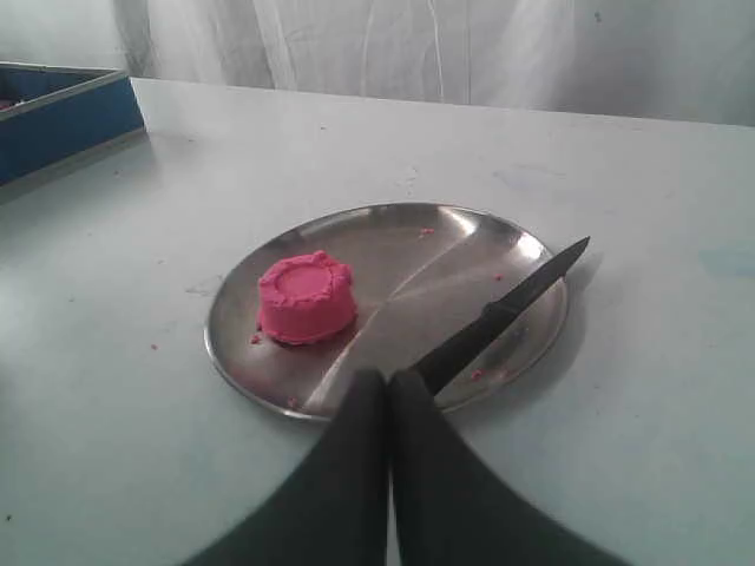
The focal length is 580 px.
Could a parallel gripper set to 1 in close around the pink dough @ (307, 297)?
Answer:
No
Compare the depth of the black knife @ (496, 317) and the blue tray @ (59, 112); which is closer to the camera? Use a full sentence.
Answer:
The black knife @ (496, 317) and the blue tray @ (59, 112) differ in depth, and the closer of them is the black knife.
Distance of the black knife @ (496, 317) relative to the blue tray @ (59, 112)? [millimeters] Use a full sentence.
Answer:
The distance separating the blue tray @ (59, 112) and the black knife @ (496, 317) is roughly 711 mm.
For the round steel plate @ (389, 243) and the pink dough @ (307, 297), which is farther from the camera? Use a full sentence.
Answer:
Of the round steel plate @ (389, 243) and the pink dough @ (307, 297), the camera is farther from the round steel plate.
